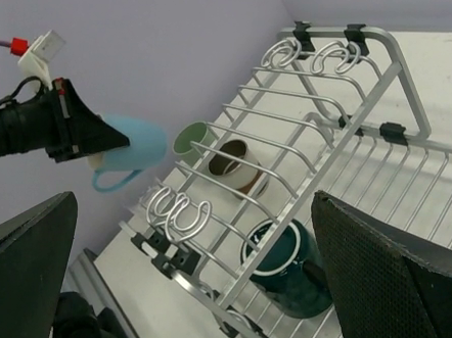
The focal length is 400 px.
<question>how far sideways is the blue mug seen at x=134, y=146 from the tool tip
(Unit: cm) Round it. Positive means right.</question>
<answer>-8</answer>
